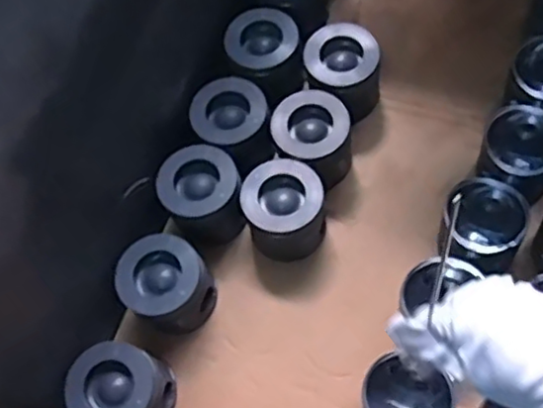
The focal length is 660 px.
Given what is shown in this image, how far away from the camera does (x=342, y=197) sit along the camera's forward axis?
0.746 metres

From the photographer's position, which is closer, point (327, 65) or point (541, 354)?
point (541, 354)

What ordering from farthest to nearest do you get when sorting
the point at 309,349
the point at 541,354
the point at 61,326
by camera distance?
the point at 309,349 → the point at 61,326 → the point at 541,354

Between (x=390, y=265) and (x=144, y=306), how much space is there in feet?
0.848

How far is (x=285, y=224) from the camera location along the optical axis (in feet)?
2.203

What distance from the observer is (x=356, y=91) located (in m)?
0.744

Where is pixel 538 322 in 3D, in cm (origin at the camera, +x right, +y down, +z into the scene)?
(18.4, 8.1, 43.0)

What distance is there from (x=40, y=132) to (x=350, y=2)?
0.474 meters

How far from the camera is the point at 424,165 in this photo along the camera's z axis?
75.9 centimetres

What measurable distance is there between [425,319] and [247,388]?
286 mm

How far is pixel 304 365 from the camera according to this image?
2.179 ft

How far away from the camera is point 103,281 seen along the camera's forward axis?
0.647m

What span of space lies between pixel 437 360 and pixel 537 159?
337 mm

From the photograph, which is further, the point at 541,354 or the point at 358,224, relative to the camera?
the point at 358,224

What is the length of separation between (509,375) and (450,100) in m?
0.448

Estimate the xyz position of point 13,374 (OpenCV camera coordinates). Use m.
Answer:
(-0.218, 0.146, 0.575)

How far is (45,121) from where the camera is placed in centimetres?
52.9

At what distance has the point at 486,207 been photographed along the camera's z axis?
0.665 m

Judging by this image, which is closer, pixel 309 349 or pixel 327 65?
pixel 309 349

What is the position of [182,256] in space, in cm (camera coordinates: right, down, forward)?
(-8.7, 5.4, 66.6)

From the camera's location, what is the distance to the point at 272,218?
0.669m

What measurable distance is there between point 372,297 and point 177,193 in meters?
0.230

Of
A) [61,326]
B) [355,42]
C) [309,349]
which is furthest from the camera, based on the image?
[355,42]
